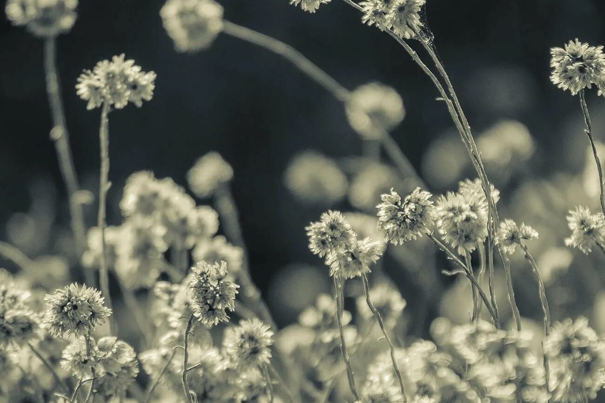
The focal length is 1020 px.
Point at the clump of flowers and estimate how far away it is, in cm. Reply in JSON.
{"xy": [43, 8], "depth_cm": 22.8}
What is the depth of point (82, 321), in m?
0.20
